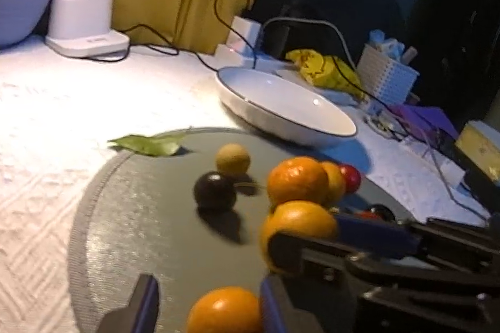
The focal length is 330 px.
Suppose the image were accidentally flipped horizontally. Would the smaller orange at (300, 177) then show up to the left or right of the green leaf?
left
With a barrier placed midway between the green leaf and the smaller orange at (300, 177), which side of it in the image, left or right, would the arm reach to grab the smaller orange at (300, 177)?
right
